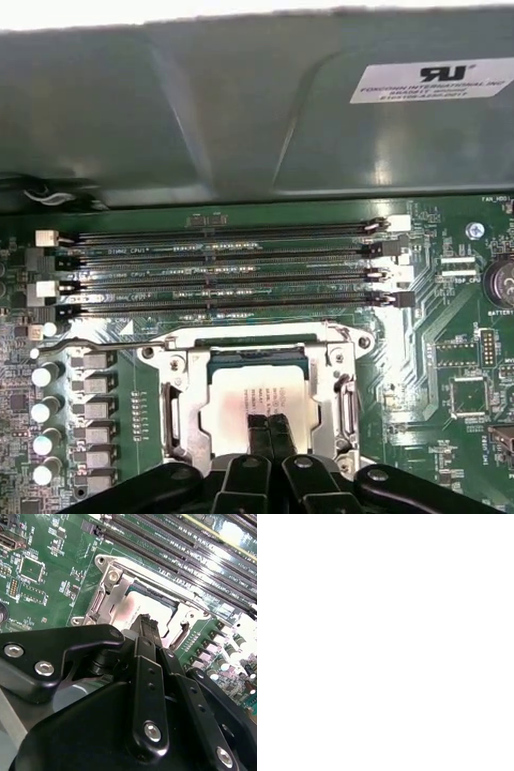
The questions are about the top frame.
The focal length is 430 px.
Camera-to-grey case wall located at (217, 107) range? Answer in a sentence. As far as I can tell, the grey case wall located at (217, 107) is 9.3cm from the camera.
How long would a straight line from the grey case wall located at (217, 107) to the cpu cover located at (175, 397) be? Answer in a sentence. The estimated distance from the cpu cover located at (175, 397) to the grey case wall located at (217, 107) is 12.9cm.
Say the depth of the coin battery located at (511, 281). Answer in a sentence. The camera sees the coin battery located at (511, 281) at a depth of 18.5cm.
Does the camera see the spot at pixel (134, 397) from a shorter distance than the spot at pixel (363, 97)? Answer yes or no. no
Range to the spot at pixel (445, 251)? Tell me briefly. The depth of the spot at pixel (445, 251) is 19.1cm.
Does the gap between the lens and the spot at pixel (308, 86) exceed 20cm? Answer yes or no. no
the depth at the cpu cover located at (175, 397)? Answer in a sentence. As far as I can tell, the cpu cover located at (175, 397) is 17.8cm from the camera.
